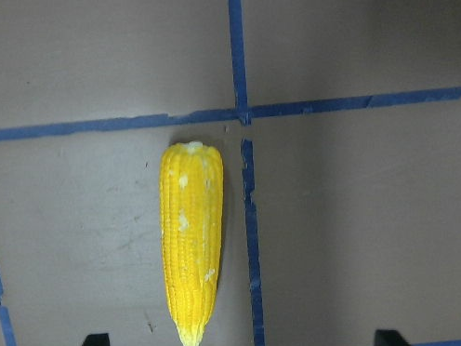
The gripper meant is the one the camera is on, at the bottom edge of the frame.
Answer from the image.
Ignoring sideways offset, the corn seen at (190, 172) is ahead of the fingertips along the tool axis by 16.4 centimetres.
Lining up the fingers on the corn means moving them 2.4 centimetres left and 5.1 centimetres up.
